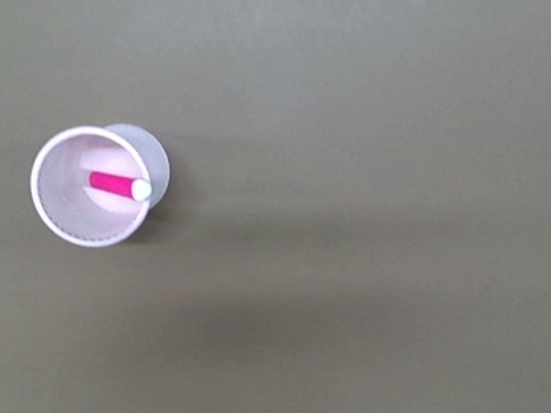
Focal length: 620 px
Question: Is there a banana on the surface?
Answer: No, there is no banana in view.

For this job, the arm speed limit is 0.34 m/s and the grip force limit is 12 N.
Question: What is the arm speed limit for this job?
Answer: 0.34 m/s

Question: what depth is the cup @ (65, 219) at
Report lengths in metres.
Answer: 0.473

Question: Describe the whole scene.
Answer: A pale, round, open-topped holder stands on a plain grey-brown surface, seen from above. A bright pink stick-like item with a white end rests inside it. The rest of the surface is empty apart from soft shadows.

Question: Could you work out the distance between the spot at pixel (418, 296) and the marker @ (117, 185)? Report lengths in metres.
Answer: 0.286

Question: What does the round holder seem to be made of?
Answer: It seems to be made of metal mesh, though the image is too soft to be certain.

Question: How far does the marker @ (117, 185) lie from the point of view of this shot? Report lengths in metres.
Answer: 0.476

